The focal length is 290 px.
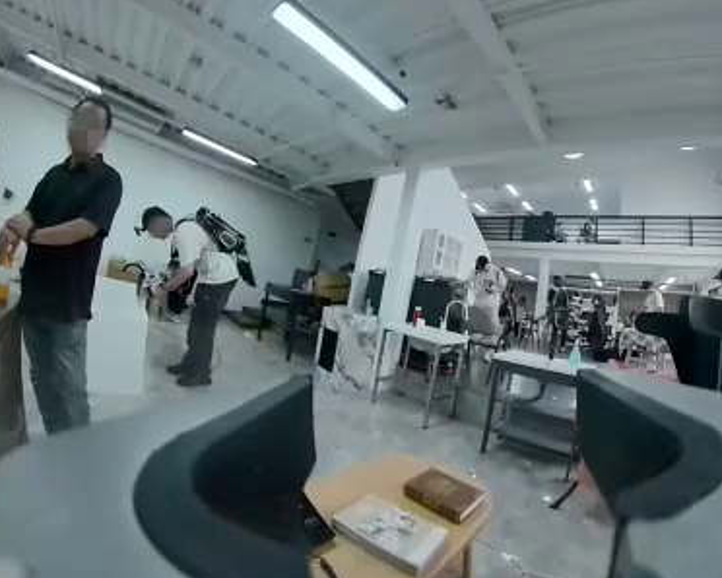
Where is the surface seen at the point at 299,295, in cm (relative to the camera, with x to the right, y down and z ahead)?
(-74.9, 9.0, 372.2)

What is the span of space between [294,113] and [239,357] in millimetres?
2853

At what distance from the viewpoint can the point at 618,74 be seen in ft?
3.599

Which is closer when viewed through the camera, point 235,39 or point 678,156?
point 235,39

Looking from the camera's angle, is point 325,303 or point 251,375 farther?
point 325,303

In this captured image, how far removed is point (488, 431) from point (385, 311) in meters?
1.590

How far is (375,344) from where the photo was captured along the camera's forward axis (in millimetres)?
3202

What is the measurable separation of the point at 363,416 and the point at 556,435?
1560mm

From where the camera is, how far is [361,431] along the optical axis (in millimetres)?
2259

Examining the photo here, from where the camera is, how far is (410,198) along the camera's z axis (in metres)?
3.088

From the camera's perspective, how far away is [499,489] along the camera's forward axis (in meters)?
1.530

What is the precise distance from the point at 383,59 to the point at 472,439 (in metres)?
3.132

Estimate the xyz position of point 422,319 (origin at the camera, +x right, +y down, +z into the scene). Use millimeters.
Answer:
(609, 318, 2965)

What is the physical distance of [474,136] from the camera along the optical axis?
2.547 m

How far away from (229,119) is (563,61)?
397.9 centimetres

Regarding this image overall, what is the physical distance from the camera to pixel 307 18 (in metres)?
1.282

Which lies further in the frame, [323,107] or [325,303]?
[325,303]

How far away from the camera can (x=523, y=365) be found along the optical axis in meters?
1.802

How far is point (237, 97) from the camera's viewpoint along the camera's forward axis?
2987mm

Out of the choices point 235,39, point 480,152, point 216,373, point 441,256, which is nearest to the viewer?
point 235,39

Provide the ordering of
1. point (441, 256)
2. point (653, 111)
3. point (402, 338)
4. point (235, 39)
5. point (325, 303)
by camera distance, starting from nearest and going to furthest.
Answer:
1. point (653, 111)
2. point (235, 39)
3. point (402, 338)
4. point (325, 303)
5. point (441, 256)

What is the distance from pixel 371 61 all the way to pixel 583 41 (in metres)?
1.582

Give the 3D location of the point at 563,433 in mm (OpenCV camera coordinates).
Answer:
(1422, 1180, 1792)
